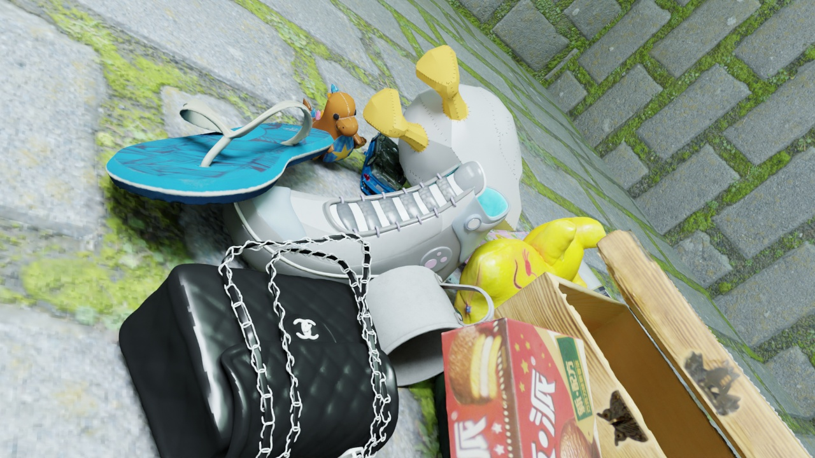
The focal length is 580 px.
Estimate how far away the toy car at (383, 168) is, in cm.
73.2
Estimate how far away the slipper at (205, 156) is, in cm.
48.3
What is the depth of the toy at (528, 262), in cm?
64.8
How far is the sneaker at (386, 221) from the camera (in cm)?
51.4
